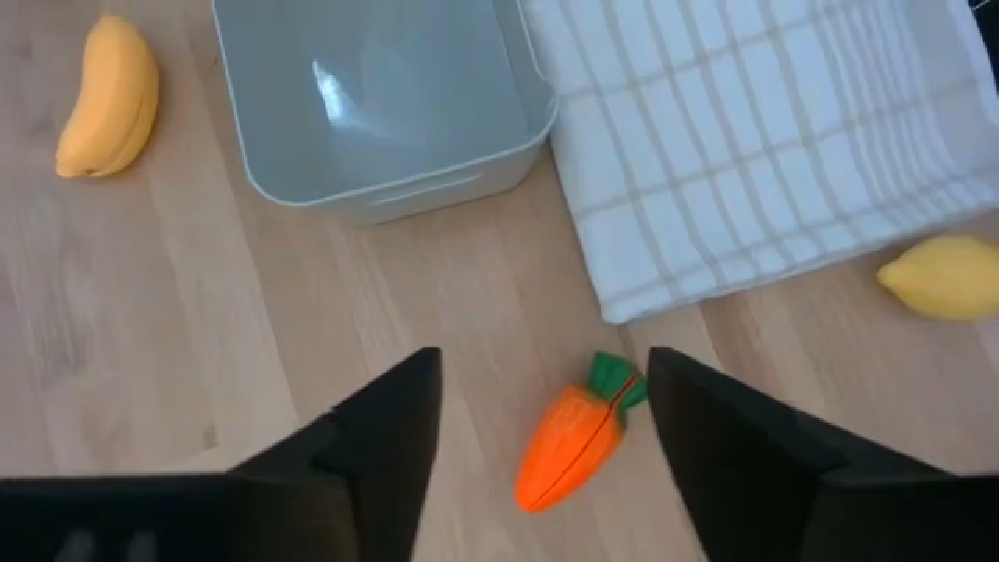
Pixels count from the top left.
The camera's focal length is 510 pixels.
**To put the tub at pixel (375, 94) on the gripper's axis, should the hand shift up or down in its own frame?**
up

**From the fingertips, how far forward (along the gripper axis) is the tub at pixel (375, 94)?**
21.8 cm

